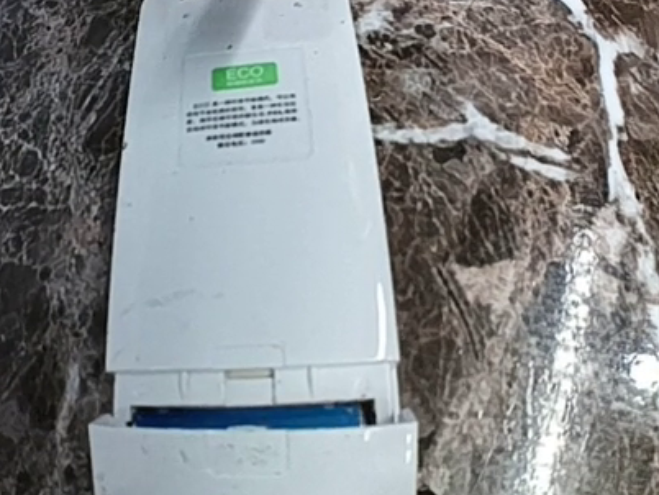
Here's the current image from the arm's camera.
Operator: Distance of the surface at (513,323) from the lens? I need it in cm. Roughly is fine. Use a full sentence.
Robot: In this image, the depth of the surface at (513,323) is roughly 12 centimetres.
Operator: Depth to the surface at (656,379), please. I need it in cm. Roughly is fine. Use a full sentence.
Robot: The surface at (656,379) has a depth from the camera of 11 centimetres.
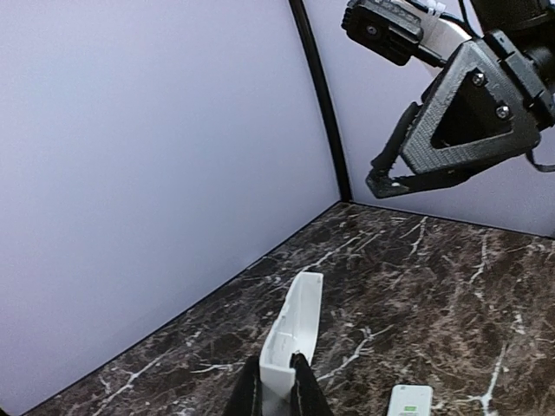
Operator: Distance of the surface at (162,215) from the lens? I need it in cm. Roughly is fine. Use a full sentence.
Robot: In this image, the depth of the surface at (162,215) is roughly 62 centimetres.
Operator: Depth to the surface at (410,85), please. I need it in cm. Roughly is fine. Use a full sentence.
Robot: The surface at (410,85) has a depth from the camera of 66 centimetres.
